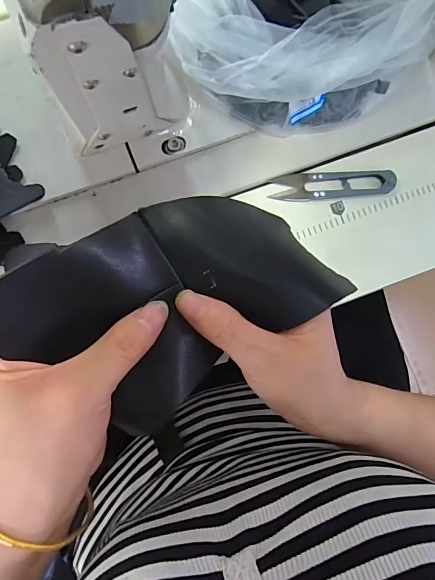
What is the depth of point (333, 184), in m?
0.325
